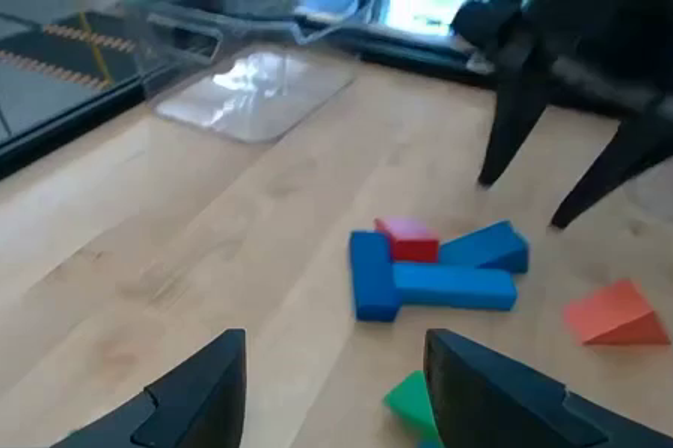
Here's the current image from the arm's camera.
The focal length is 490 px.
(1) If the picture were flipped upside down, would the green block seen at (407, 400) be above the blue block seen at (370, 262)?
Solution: Yes.
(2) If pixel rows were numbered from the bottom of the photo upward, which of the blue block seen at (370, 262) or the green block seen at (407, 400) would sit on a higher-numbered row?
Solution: The blue block.
